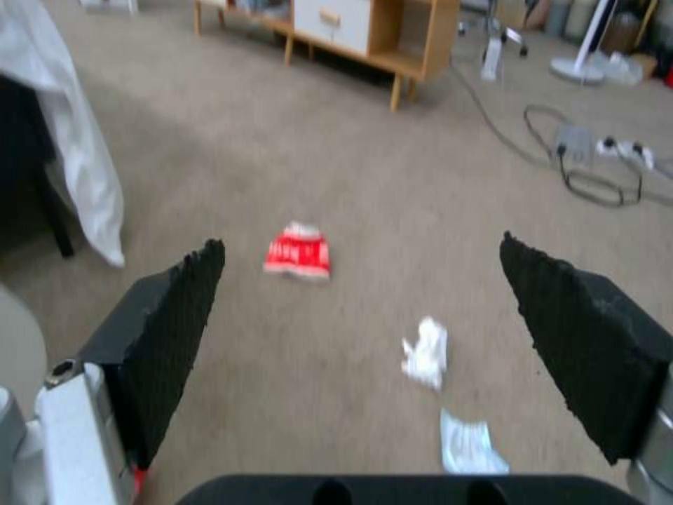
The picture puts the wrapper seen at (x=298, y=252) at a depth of 86.0cm.
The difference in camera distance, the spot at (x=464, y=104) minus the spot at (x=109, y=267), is 95.5cm.
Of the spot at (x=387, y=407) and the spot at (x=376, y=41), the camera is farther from the spot at (x=376, y=41).
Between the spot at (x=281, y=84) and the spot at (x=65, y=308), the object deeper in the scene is the spot at (x=281, y=84).
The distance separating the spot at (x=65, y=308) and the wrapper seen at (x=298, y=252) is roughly 51.2cm.
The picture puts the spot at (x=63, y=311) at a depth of 72.8cm.
